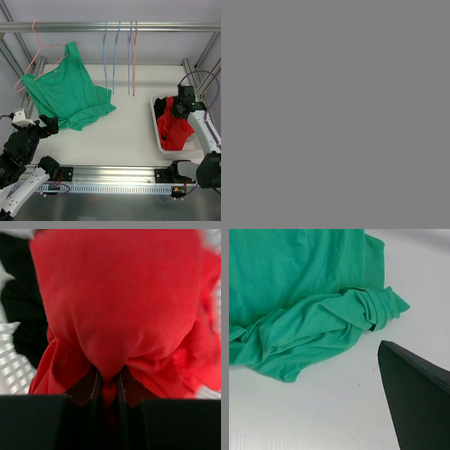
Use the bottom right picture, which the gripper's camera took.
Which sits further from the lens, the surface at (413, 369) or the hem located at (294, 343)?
hem located at (294, 343)
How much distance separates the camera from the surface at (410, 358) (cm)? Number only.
12.4
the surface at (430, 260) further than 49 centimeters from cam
yes
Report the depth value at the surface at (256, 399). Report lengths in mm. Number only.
404
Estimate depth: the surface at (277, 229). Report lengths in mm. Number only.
390
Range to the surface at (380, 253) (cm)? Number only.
59.8
